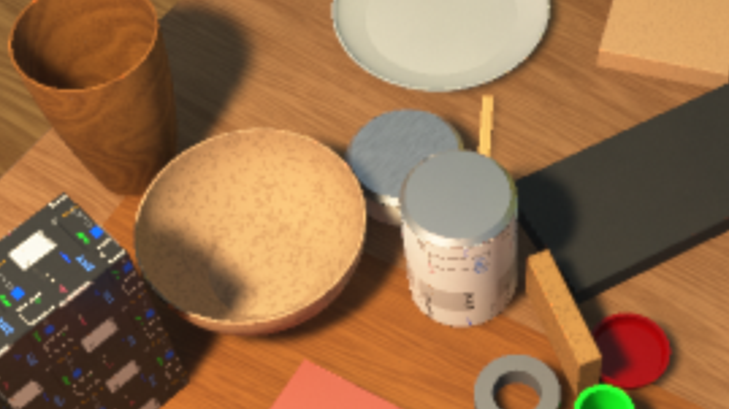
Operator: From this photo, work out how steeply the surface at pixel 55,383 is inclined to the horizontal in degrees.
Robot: 90
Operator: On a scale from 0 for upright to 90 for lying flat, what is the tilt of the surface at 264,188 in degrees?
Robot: 44
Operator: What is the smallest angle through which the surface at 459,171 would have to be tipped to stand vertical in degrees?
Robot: 90
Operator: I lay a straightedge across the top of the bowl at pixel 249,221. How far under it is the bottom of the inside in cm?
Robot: 5.9
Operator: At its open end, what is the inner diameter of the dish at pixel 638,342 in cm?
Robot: 5.0
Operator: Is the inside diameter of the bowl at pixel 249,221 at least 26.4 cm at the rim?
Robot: no
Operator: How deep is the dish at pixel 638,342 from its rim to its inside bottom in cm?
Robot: 0.9
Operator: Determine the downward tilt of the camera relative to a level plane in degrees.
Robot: 56
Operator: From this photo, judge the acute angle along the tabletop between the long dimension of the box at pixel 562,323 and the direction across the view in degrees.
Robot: 71
